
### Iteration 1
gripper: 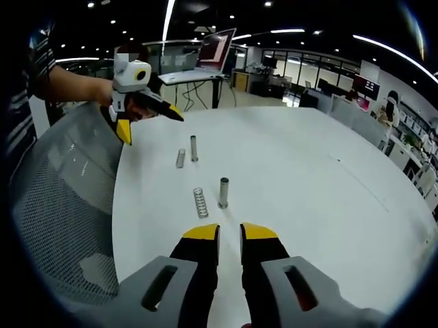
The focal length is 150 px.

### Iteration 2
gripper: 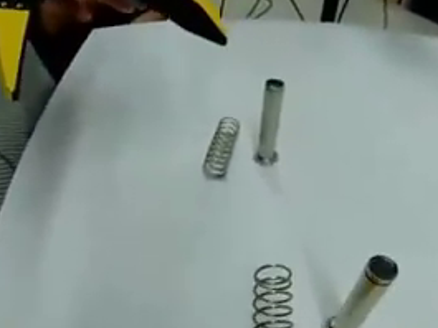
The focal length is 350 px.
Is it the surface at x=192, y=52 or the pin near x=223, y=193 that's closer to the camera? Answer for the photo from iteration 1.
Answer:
Pretty sure it's the pin near x=223, y=193.
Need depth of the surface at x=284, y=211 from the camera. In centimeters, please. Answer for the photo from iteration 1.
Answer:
Approximately 22.0 cm.
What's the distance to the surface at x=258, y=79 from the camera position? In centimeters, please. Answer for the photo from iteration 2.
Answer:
The camera is 34.3 cm from the surface at x=258, y=79.
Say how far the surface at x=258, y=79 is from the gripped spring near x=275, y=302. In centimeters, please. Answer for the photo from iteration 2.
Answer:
Estimated: 24.0 cm.
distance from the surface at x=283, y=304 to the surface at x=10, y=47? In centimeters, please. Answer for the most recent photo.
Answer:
Just about 18.1 cm.
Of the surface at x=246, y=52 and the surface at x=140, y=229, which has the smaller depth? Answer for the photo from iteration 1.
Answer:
That would be the surface at x=140, y=229.
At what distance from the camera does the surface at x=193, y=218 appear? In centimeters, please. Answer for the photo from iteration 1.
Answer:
The surface at x=193, y=218 sits about 20.2 cm away.
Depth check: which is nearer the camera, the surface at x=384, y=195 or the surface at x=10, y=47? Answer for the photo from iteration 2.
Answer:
The surface at x=10, y=47, I think.
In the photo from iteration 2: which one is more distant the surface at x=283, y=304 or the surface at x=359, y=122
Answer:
My answer is the surface at x=359, y=122.
